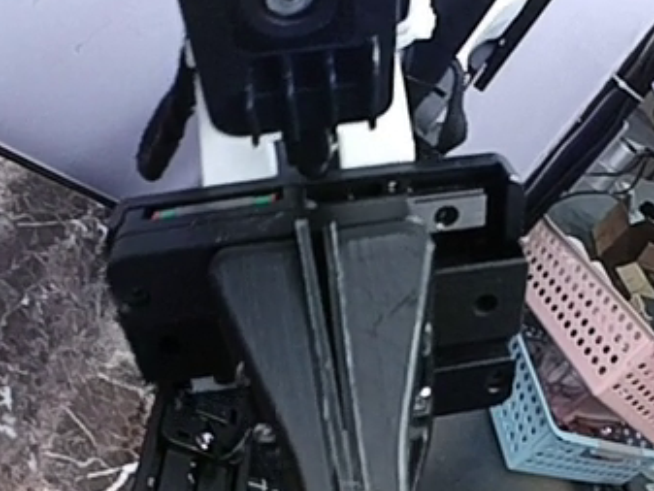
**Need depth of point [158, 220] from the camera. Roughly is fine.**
0.15 m

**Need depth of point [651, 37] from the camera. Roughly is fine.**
0.58 m

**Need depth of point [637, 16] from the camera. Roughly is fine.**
0.57 m

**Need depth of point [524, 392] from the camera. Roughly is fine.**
0.66 m

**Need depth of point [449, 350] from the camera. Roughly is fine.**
0.17 m

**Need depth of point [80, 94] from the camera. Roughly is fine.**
0.66 m

